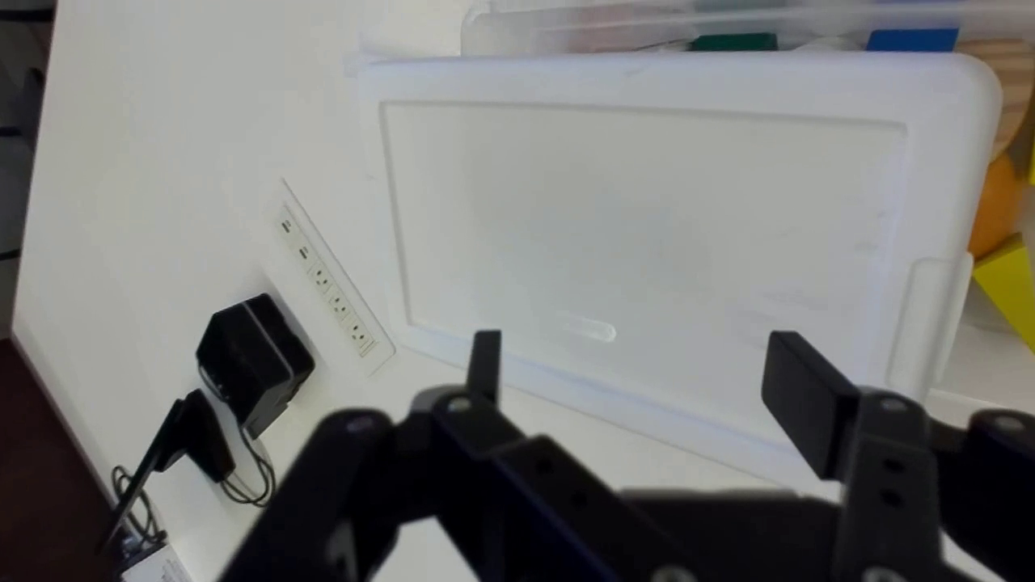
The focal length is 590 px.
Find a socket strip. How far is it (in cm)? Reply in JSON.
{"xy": [296, 231], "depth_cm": 69.5}
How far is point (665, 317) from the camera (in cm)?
31.7
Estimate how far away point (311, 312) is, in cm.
73.1
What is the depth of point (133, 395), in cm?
122.0
